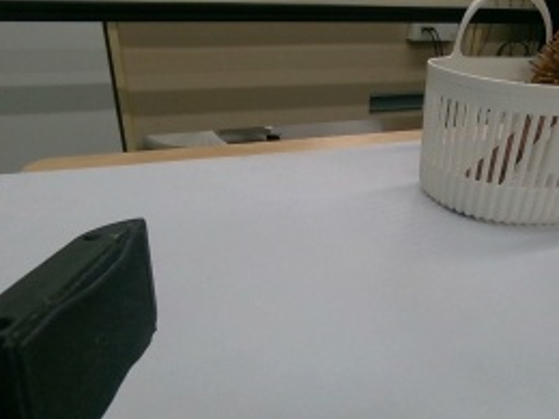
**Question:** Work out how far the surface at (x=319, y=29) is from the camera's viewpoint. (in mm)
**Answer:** 1430 millimetres from the camera.

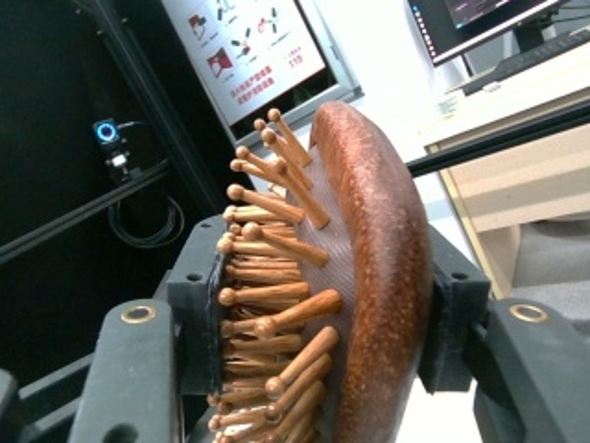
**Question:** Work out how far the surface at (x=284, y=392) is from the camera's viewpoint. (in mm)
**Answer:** 77 millimetres from the camera.

